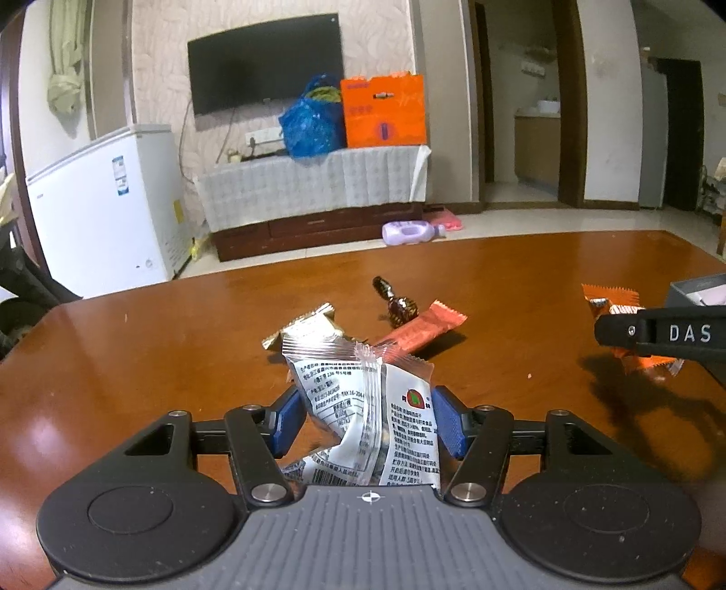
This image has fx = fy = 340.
Operator: Figure out whether the glossy reddish-brown wooden table at (499, 272) or the white chest freezer at (105, 204) is nearer the camera.
Robot: The glossy reddish-brown wooden table
Operator: Would the cream patterned wall at (376, 36) be more than 100 centimetres from the camera in this shot? Yes or no?
Robot: Yes
Operator: Now find how far the black flat-screen television at (266, 63) is from the white checked cloth at (313, 181). Roughly is fine. Say it as you would aloud.
Robot: Ninety-five centimetres
Operator: Measure the cream patterned wall at (376, 36) to the glossy reddish-brown wooden table at (499, 272), straight line. Roughly is fine. Say it as you would aloud.
Robot: Two hundred twenty-two centimetres
Operator: I'm trying to figure out if the white checked cloth at (313, 181) or the spot at (575, 201) is closer to the camera. Which?
Robot: The white checked cloth at (313, 181)
Operator: What's the 3D distance the low dark wood cabinet at (317, 224) to the spot at (137, 312)? Roughly is fine. Say it as you would aloud.
Robot: One hundred sixty centimetres
Operator: i need the depth for the low dark wood cabinet at (317, 224)
Roughly is fine. Say it as you would aloud.
Robot: One hundred ninety-one centimetres
